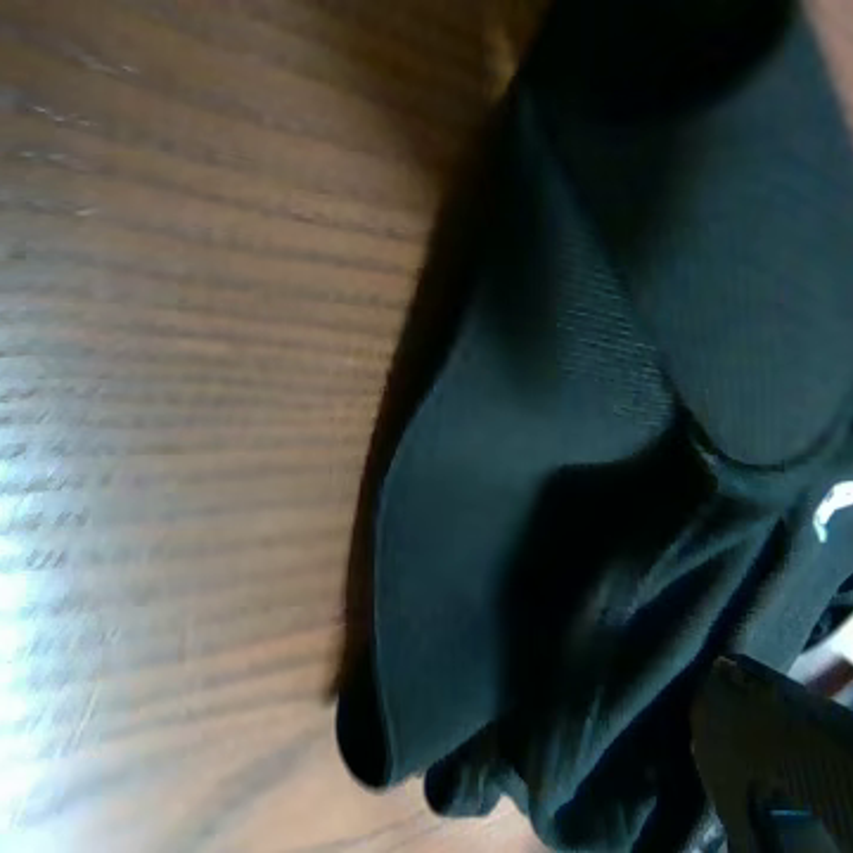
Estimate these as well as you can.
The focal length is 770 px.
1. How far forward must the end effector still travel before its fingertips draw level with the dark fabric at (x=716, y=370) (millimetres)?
32
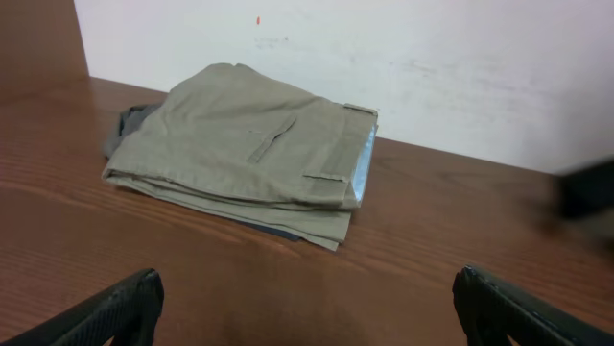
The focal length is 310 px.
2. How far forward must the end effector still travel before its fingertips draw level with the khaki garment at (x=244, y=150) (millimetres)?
273
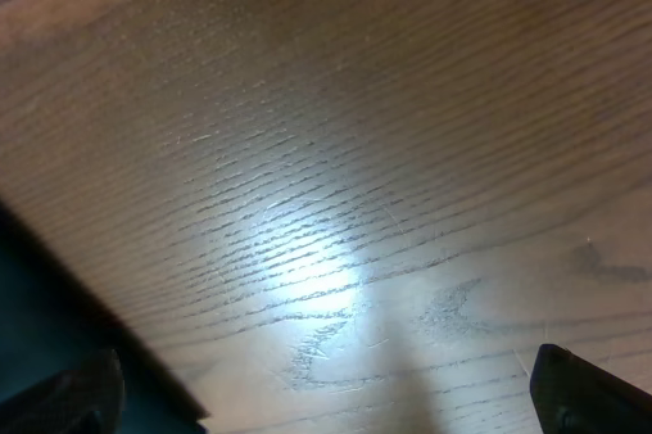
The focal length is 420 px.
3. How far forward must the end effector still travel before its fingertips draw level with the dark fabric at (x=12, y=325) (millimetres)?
121
